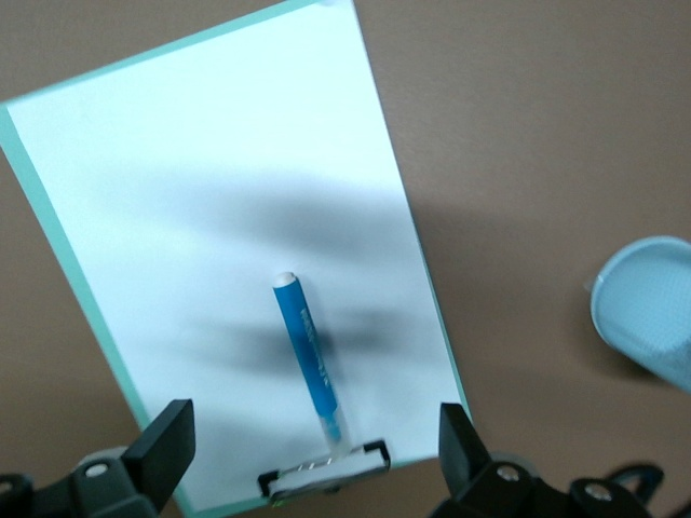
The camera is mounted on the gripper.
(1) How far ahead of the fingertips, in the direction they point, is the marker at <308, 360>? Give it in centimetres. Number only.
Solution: 10.3
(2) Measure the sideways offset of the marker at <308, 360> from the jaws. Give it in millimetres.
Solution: left 14
